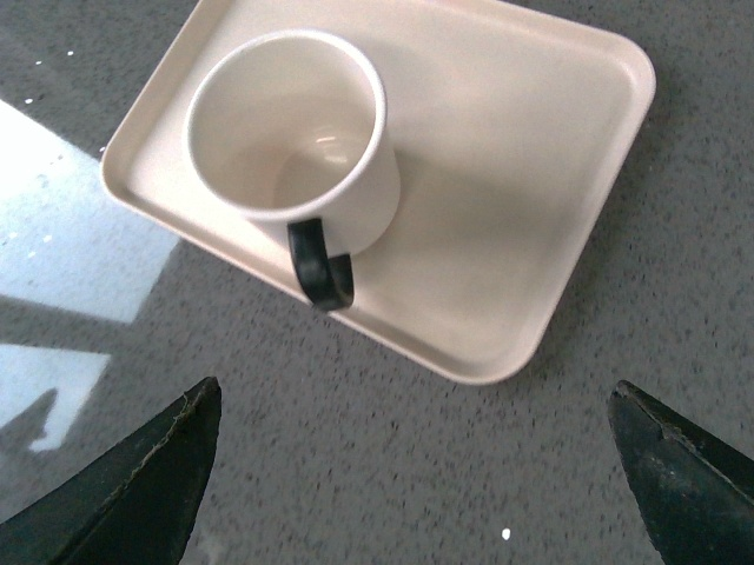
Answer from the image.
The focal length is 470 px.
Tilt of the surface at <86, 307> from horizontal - 0 deg
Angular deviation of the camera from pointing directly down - 18 deg
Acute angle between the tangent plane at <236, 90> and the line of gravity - 32 deg
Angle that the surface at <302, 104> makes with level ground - 78 deg
